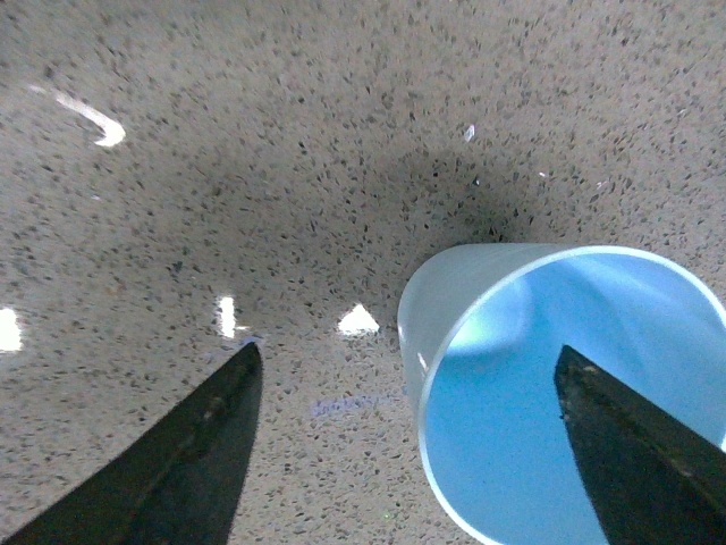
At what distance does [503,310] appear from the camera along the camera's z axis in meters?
0.182

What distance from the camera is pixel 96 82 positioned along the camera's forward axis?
6.03 inches

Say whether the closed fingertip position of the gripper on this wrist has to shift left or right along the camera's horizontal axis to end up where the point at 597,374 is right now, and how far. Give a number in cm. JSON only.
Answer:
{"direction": "right", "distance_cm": 3.8}

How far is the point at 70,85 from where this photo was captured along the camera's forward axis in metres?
0.152

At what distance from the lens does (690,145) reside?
0.185 metres

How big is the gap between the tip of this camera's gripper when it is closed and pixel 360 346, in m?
0.082

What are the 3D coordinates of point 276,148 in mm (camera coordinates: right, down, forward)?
(-31, -48, 165)

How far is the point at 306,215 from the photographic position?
0.171 m

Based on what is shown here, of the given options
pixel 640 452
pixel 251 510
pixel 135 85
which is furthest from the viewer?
pixel 251 510

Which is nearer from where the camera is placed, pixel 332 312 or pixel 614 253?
pixel 614 253

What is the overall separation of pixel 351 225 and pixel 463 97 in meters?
0.064

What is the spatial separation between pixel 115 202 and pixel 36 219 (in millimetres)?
27

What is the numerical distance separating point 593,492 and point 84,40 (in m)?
0.195

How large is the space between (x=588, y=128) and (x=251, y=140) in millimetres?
130

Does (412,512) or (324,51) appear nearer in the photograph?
(324,51)

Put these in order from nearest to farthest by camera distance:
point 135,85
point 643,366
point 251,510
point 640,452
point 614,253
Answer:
point 640,452, point 614,253, point 643,366, point 135,85, point 251,510

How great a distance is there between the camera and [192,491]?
0.069m

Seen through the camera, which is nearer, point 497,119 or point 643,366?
point 643,366

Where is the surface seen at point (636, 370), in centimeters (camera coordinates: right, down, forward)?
(8.0, 2.7, 13.2)

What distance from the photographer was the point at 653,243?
0.622 ft

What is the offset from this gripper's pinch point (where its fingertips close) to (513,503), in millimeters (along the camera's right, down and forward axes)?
(30, 37, 15)

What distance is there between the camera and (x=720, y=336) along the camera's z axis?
10.5 cm

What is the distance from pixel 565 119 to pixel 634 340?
0.298 ft

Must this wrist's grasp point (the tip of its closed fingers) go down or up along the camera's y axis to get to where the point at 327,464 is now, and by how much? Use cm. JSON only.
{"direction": "down", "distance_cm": 5.7}

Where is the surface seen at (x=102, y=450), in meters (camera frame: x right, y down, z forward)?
(-0.102, 0.067, 0.176)

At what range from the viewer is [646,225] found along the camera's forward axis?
18.8 cm

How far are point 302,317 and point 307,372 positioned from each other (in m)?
0.023
